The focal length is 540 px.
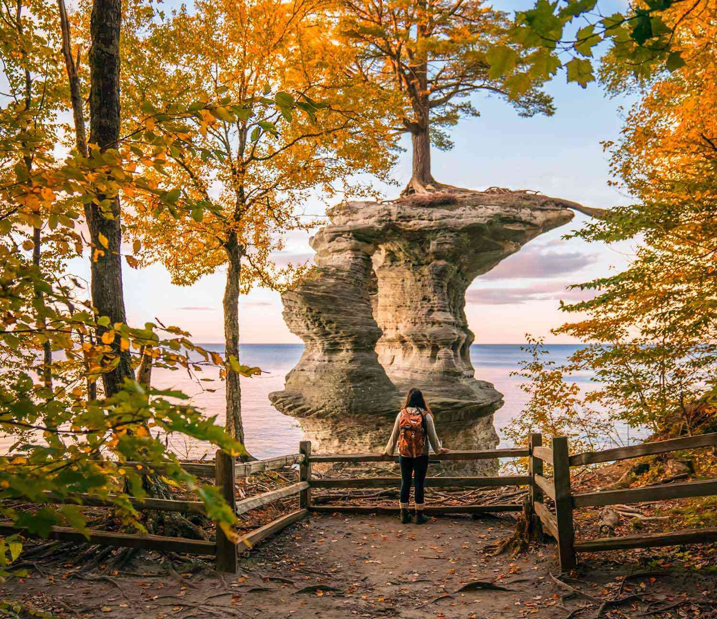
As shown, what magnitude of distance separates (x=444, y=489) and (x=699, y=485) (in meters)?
6.41

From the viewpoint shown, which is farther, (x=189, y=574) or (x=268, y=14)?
(x=268, y=14)

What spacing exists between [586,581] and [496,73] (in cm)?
498

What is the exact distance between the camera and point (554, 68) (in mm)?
2105

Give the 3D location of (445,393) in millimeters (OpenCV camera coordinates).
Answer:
(3462, 3348, 21453)

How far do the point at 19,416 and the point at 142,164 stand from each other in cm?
122

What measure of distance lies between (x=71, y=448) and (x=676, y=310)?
833cm

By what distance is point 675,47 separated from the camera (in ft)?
26.3

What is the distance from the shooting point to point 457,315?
2483 centimetres

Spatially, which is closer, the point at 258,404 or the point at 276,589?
the point at 276,589

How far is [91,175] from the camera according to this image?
214 centimetres

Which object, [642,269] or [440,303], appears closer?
[642,269]

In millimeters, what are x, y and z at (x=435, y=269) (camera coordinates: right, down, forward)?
(3298, -1725, 23094)

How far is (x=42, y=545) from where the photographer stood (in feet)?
20.0

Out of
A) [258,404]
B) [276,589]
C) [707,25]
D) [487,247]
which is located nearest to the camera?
[276,589]

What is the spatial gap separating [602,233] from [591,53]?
25.5ft

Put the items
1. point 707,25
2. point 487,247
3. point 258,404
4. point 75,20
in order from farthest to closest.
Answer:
point 258,404 → point 487,247 → point 75,20 → point 707,25

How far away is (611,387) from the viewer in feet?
30.0

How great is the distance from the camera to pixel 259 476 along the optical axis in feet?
33.4

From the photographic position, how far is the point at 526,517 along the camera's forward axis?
21.8 ft

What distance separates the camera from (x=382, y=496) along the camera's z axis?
9.88 meters

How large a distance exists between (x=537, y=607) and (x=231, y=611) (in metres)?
2.82

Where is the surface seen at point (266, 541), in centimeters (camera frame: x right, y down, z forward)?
(-117, 296, 689)
